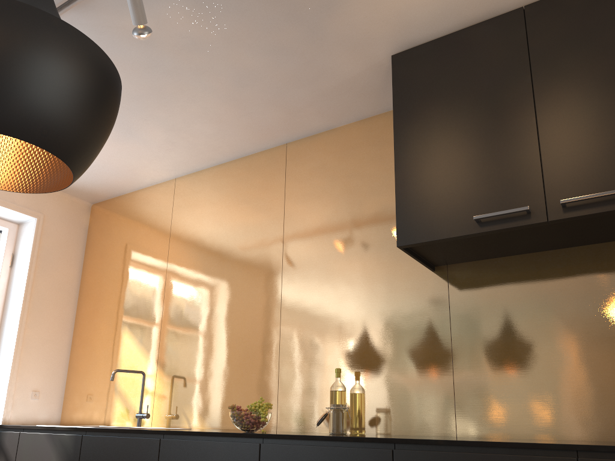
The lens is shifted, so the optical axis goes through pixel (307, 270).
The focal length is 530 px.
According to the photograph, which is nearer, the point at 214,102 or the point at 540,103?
the point at 540,103

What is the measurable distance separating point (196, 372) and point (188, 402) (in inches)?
8.0

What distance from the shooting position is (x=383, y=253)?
3.04m

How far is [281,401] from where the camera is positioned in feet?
10.4

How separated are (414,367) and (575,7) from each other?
5.92 ft

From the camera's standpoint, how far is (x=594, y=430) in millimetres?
2269

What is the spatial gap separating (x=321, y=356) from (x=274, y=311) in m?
0.46

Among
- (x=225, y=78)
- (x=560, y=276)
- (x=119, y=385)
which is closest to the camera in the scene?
(x=560, y=276)

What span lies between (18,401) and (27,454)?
0.92 metres

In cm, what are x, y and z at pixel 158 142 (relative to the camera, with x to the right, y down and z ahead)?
(-104, -89, 368)

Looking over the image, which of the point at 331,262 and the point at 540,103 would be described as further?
the point at 331,262

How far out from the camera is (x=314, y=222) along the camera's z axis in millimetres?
3359

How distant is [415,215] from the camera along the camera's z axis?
2.45 m

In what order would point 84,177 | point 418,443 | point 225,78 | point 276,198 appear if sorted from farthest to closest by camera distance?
point 84,177 > point 276,198 > point 225,78 > point 418,443

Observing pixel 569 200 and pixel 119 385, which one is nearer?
pixel 569 200

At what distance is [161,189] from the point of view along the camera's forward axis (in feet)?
14.0

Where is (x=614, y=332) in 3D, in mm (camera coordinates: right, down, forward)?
(1340, 273, 2317)

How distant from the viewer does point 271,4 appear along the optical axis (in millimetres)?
2449

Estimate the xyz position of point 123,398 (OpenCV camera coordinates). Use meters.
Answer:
(-1.36, 0.95, 3.91)

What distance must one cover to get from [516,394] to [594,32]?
1.60 m

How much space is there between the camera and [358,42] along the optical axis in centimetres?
268

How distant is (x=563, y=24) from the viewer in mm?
2292

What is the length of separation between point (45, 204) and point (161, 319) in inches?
58.9
